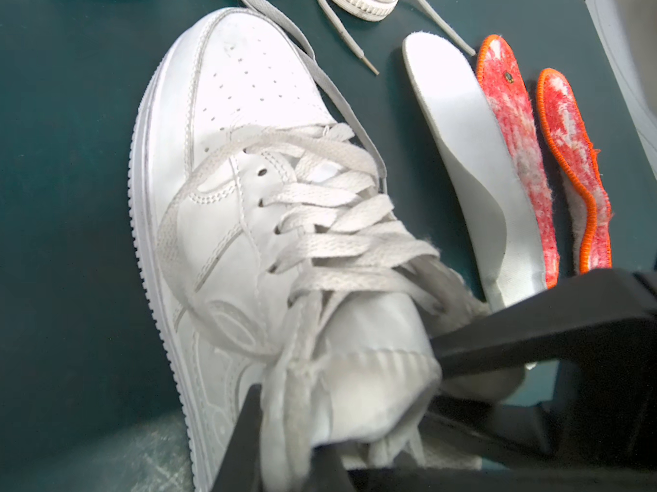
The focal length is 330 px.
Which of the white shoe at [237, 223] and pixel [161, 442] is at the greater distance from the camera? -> Pixel [161, 442]
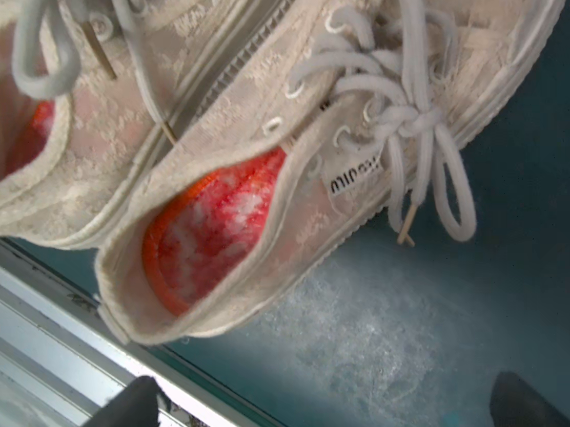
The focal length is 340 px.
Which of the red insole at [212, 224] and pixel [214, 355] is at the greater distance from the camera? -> Pixel [214, 355]
